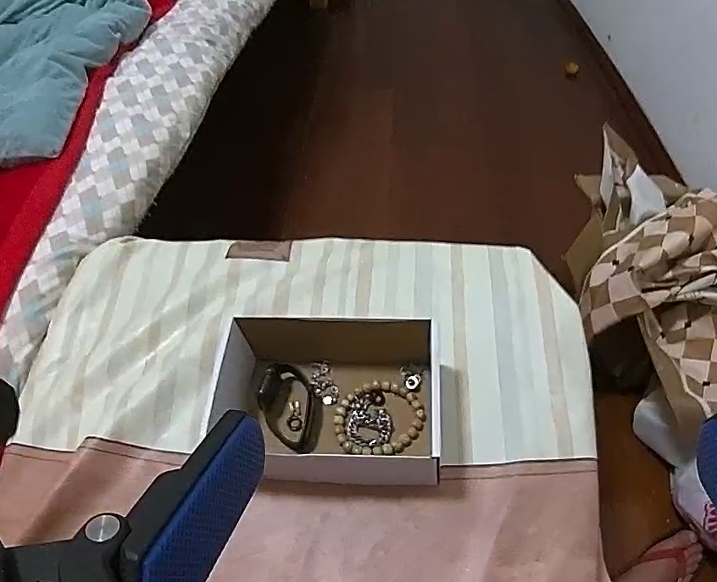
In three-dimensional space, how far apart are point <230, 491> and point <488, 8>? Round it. 230 cm
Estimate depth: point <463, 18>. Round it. 190 cm
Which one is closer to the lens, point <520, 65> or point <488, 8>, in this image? point <520, 65>
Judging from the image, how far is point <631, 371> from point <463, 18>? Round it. 165 cm
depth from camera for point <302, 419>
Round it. 45 cm
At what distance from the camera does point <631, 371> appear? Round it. 84 cm
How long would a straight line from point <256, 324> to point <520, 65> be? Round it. 156 cm
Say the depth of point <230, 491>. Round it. 10 cm
